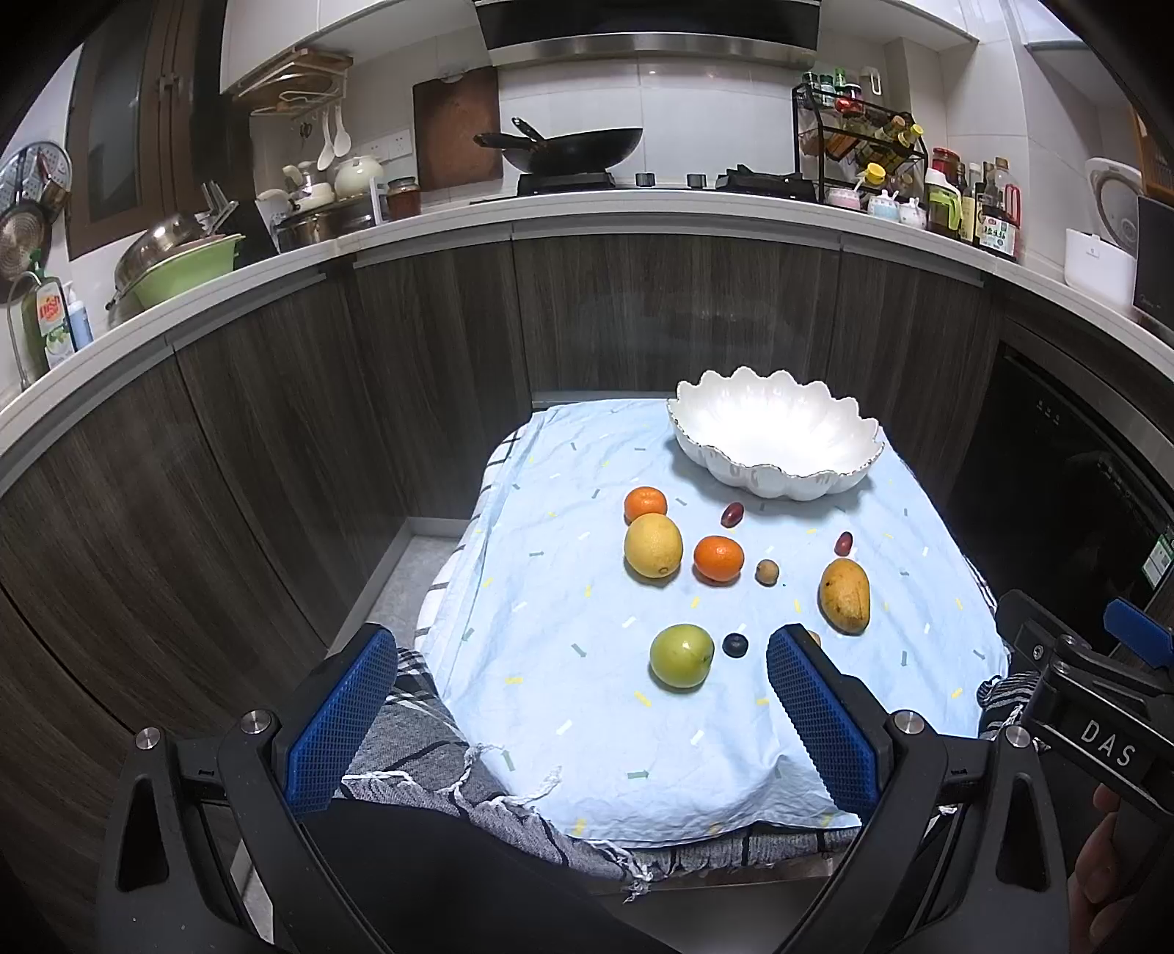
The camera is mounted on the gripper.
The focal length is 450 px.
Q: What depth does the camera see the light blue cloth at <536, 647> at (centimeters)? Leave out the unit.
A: 35.5
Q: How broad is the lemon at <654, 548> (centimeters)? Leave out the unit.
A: 5.2
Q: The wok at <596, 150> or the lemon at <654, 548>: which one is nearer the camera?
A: lemon
